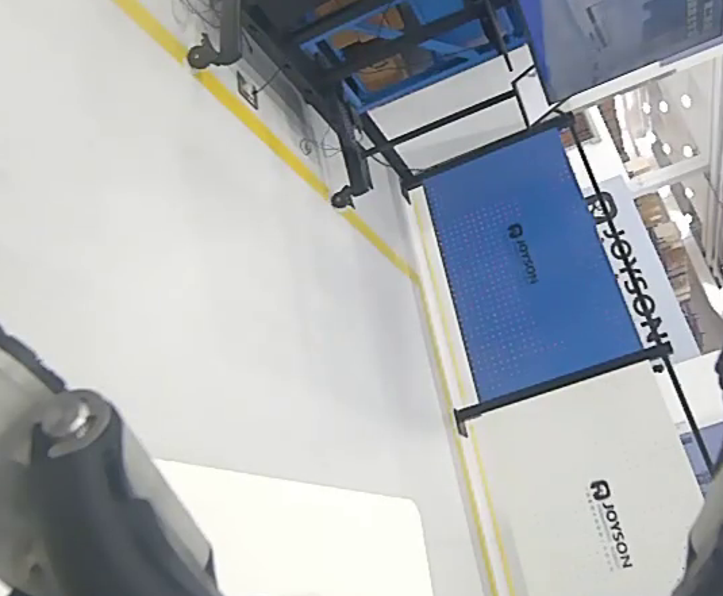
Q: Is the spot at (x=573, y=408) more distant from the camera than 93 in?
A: yes
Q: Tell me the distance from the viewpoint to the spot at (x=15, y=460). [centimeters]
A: 8 cm
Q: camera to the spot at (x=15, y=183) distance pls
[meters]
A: 1.29 m
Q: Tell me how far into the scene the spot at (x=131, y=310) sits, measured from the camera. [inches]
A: 58 in
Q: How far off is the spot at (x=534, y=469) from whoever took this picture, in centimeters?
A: 321 cm
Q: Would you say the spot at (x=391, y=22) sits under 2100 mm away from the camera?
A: no
